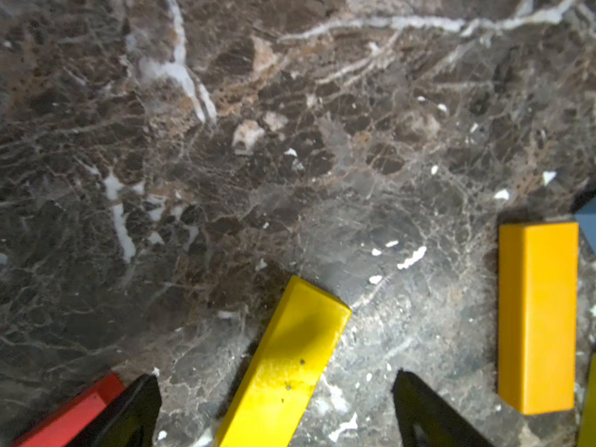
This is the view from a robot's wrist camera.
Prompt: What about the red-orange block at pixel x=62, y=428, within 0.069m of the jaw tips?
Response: no

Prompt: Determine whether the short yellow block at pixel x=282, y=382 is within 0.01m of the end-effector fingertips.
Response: no

